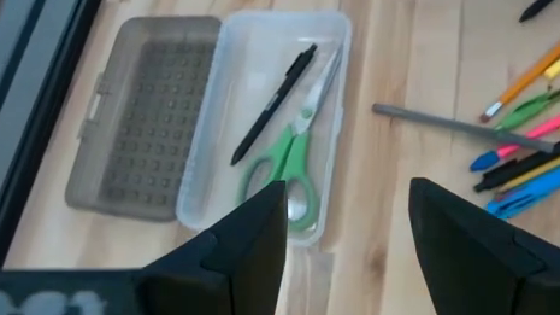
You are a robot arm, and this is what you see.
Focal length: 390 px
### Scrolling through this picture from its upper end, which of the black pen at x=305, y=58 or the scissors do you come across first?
The black pen

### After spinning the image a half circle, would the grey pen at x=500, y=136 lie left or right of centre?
Left

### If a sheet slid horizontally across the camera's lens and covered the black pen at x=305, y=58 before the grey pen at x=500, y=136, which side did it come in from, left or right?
Left

